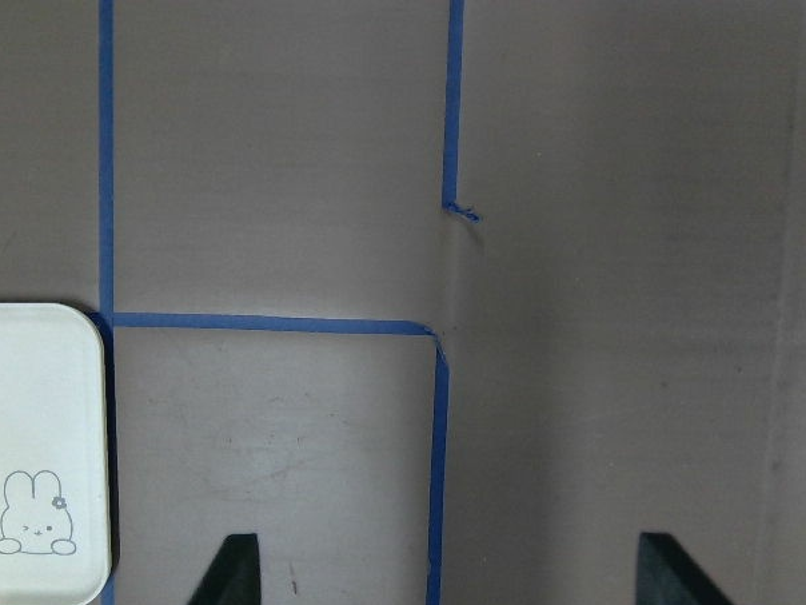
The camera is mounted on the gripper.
Looking at the gripper, is the line-drawn rabbit near (36, 526) off to its left or its right? Use a full sentence.
Answer:
To line up with the line-drawn rabbit near (36, 526), the gripper must shift left.
What's the z-distance of the line-drawn rabbit near (36, 526) from the camera? Use a full sentence.
Answer:
In camera coordinates, the line-drawn rabbit near (36, 526) has a depth of 0.450 meters.
